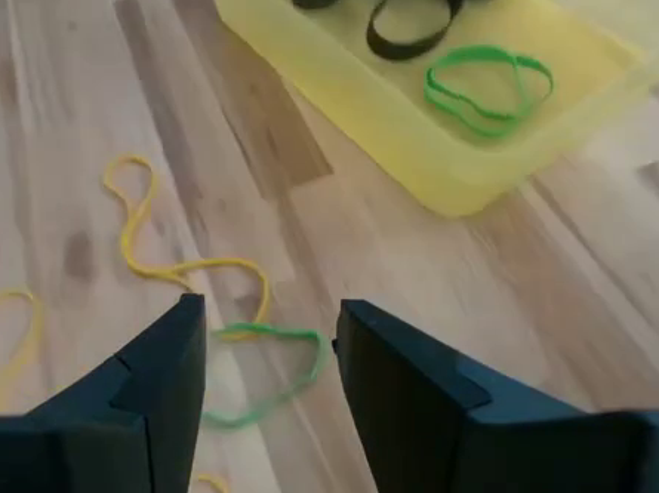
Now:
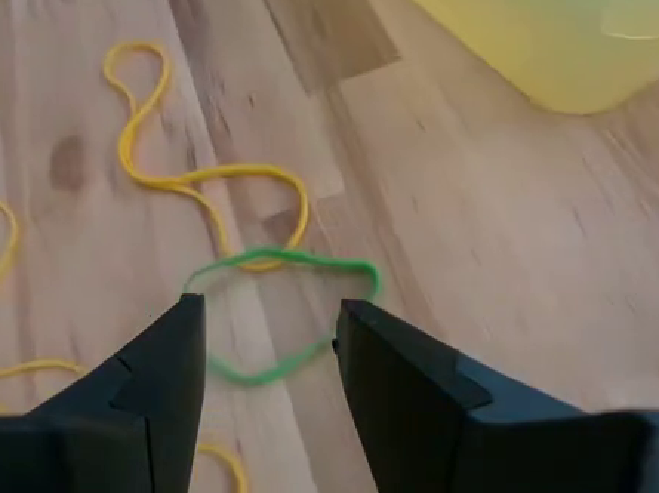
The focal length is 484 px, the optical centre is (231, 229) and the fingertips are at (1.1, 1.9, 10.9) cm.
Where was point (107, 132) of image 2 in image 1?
[109, 231]
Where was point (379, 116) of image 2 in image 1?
[318, 217]
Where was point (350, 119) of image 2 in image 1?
[297, 220]
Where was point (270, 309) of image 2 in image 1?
[244, 369]
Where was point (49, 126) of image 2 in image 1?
[60, 226]
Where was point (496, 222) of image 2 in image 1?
[403, 299]
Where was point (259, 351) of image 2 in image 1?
[237, 400]
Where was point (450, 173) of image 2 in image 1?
[370, 262]
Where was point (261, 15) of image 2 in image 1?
[228, 136]
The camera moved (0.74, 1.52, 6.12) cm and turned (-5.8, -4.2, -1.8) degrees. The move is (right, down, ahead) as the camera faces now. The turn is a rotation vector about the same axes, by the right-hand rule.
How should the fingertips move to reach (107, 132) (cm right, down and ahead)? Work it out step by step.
In image 1: (109, 231)
Lens distortion: small
With the camera's turn undone = (109, 231) rotated by (5.8, 4.2, 1.8) degrees = (146, 179)
Disparity in y = 179 − 132 = 47 px
Pixels from centre = 179 − 229 = -50 px
Depth = (focal length × move down − pixels from centre × move ahead) ÷ disparity = (484 × 1.52 − (-50) × 6.12) ÷ 47 = (735.68 − (-306)) ÷ 47 = 1041.68 ÷ 47 = 22.2 cm
Right of the camera = (x − centre x) × depth ÷ focal length = (107 − 231) × 22.2 ÷ 484 = -5.7 cm
Down from the camera = (y − centre y) × depth ÷ focal length = (132 − 229) × 22.2 ÷ 484 = -4.4 cm
From the fingertips = (right, down, depth) − fingertips = (-5.7, -4.4, 22.2) − (1.1, 1.9, 10.9) = (-6.8, -6.3, 11.3) cm
Between the fingers? no
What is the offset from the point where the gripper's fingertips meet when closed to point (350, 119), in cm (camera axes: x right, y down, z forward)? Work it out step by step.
In image 1: (297, 220)
Lens distortion: small
With the camera's turn undone = (297, 220) rotated by (5.8, 4.2, 1.8) degrees = (335, 173)
Disparity in y = 173 − 119 = 54 px
Pixels from centre = 173 − 229 = -56 px
Depth = (focal length × move down − pixels from centre × move ahead) ÷ disparity = (484 × 1.52 − (-56) × 6.12) ÷ 54 = (735.68 − (-342.72)) ÷ 54 = 1078.4 ÷ 54 = 20.0 cm
Right of the camera = (x − centre x) × depth ÷ focal length = (350 − 231) × 20.0 ÷ 484 = 4.9 cm
Down from the camera = (y − centre y) × depth ÷ focal length = (119 − 229) × 20.0 ÷ 484 = -4.5 cm
From the fingertips = (right, down, depth) − fingertips = (4.9, -4.5, 20.0) − (1.1, 1.9, 10.9) = (3.8, -6.4, 9.1) cm
Between the fingers? no
